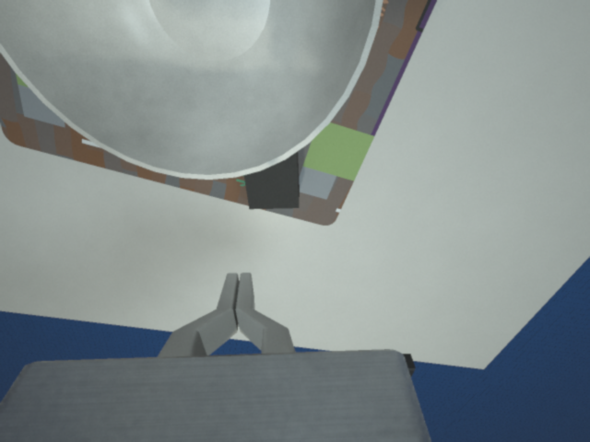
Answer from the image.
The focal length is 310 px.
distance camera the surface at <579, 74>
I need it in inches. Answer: 8.2 inches
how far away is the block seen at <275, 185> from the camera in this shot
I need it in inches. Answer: 9.0 inches
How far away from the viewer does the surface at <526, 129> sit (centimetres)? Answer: 23.0 centimetres
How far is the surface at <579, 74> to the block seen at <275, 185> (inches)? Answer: 8.5 inches
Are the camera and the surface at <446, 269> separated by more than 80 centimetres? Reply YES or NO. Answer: NO
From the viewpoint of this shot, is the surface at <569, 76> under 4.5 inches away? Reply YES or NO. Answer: NO
